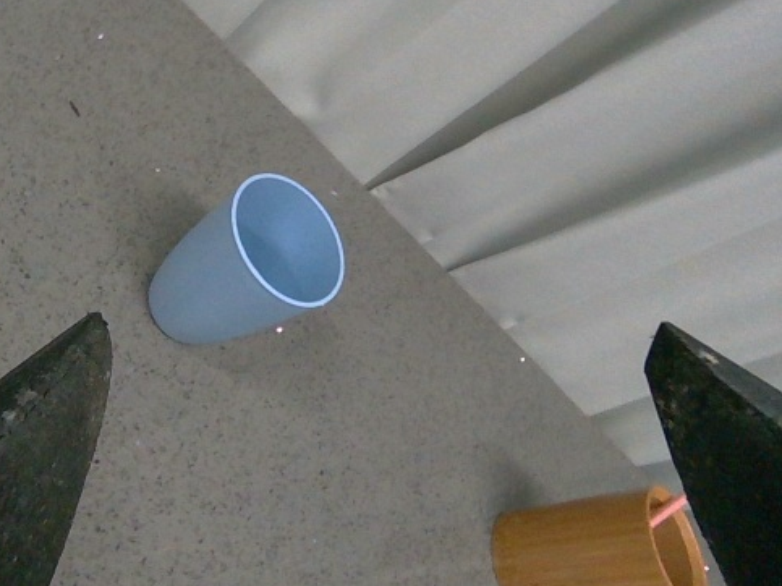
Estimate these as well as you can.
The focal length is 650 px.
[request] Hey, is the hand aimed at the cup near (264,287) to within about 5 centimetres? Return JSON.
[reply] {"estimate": false}
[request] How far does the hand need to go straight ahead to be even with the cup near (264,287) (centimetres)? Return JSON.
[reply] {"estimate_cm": 17.6}
